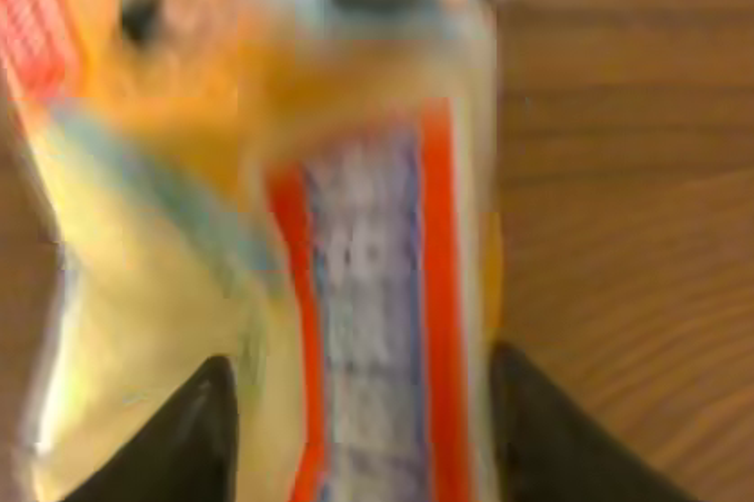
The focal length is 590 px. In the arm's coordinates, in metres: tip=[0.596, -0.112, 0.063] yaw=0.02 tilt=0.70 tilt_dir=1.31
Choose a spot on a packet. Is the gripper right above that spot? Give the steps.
Packet: at (251, 74)
Spot straight below the gripper: (296, 377)
Offset right in the picture ≈ -0.015 m
Offset up in the picture ≈ 0.077 m
Picture right, in the arm's axes = (cos(yaw), sin(yaw)) = (cos(0.02), sin(0.02)) = (1.000, 0.020)
Picture up, in the arm's axes = (-sin(yaw), cos(yaw)) = (-0.020, 1.000)
Move = offset right × picture right + offset up × picture up = -0.015 × (1.000, 0.020) + 0.077 × (-0.020, 1.000) = (-0.017, 0.077) m
New position = tip + move = (0.596, -0.112) + (-0.017, 0.077) = (0.579, -0.035) m
Length of the move = √((-0.017)² + 0.077²) = 0.079 m
Lined up (within 0.02 m)? 0.079 ≥ 0.02, so no
